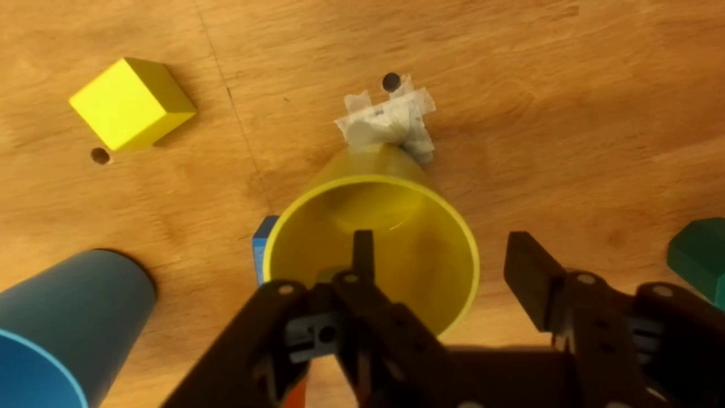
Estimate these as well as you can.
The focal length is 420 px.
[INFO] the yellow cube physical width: 0.043 meters.
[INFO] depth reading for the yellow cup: 0.199 meters.
